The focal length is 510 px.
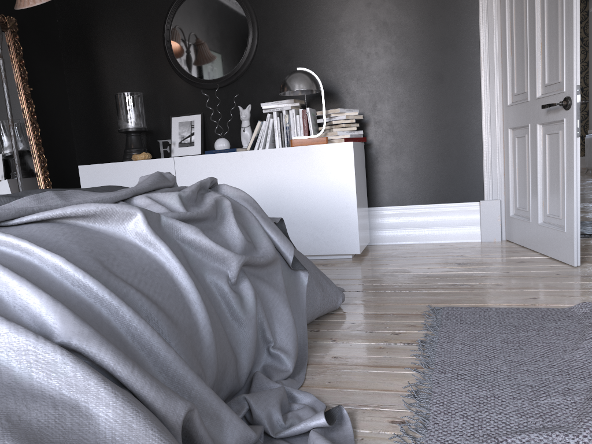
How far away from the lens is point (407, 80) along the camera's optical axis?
4.21 metres

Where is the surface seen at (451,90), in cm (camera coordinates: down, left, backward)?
(-114, -125, -413)

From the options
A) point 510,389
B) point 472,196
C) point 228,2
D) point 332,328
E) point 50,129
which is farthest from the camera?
point 50,129

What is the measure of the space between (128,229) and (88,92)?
13.2 ft

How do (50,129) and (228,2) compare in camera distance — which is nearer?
(228,2)

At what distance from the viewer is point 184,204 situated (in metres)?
2.04

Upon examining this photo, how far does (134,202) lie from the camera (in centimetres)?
193

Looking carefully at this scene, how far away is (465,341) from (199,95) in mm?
3520

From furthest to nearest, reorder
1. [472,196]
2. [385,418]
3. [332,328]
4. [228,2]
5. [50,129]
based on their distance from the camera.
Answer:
[50,129] > [228,2] > [472,196] > [332,328] > [385,418]

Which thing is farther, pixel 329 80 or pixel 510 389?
pixel 329 80

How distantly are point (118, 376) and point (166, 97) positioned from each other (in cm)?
419

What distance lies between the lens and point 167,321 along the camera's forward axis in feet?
4.44

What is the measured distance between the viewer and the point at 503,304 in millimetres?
2532

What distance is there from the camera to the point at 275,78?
177 inches

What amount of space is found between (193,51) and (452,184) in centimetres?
257

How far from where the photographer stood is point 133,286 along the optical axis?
135 centimetres

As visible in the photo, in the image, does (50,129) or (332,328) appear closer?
(332,328)

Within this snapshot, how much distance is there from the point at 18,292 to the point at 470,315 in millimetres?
1943

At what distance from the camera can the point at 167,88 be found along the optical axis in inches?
189

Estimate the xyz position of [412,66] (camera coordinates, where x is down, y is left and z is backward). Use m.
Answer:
(-1.35, -0.95, -4.18)

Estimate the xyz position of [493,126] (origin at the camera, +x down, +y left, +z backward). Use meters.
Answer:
(-0.84, -1.57, -4.08)

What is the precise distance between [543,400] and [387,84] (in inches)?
126

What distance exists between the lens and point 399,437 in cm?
141
